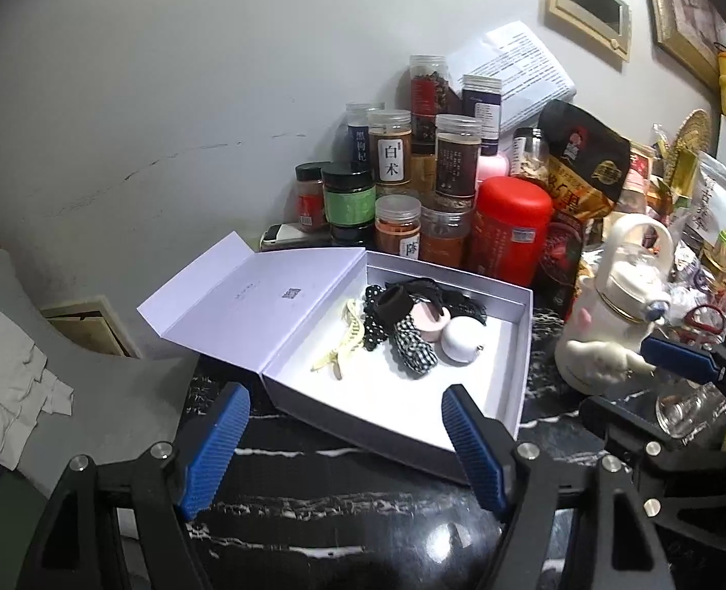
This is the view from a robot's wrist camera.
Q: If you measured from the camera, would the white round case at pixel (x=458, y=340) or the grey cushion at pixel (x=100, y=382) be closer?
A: the white round case
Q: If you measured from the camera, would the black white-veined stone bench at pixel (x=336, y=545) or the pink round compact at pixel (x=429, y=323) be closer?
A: the black white-veined stone bench
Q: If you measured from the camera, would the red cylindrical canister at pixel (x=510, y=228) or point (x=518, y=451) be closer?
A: point (x=518, y=451)
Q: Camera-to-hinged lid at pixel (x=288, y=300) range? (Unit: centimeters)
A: 35.1 centimeters
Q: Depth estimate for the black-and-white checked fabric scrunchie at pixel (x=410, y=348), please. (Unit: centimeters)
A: 31.1 centimeters
